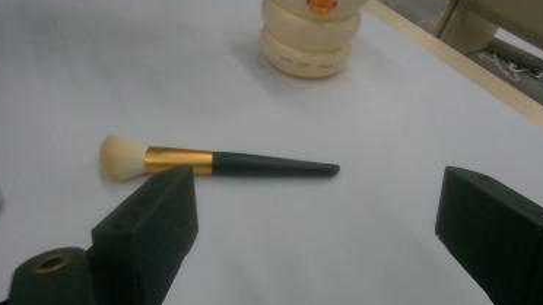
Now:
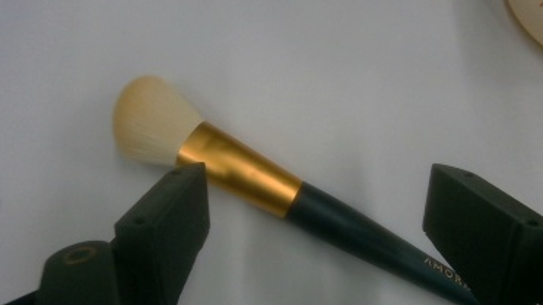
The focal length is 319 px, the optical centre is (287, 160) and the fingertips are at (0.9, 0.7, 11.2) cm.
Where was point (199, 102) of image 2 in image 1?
[142, 141]
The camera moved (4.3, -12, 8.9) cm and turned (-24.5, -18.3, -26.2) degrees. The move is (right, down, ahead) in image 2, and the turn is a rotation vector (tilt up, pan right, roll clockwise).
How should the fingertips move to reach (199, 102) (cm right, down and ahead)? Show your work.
In image 1: (142, 141)
Lens distortion: small
Corrected for the turn = (142, 141) rotated by (24.5, 18.3, 26.2) degrees = (295, -44)
Disparity in y = -44 - 102 = -146 px
Pixels from centre = -44 - 160 = -204 px
Depth = (focal length × move down - pixels from centre × move ahead) / disparity = (319 × (-12) - (-204) × 8.9) / (-146) = (-3828 - (-1815.6)) / (-146) = -2012.4 / (-146) = 13.8 cm
Right of the camera = (x - centre x) × depth / focal length = (199 - 287) × 13.8 / 319 = -3.8 cm
Down from the camera = (y - centre y) × depth / focal length = (102 - 160) × 13.8 / 319 = -2.5 cm
From the fingertips = (right, down, depth) - fingertips = (-3.8, -2.5, 13.8) - (0.9, 0.7, 11.2) = (-4.7, -3.2, 2.6) cm
Between the fingers? no
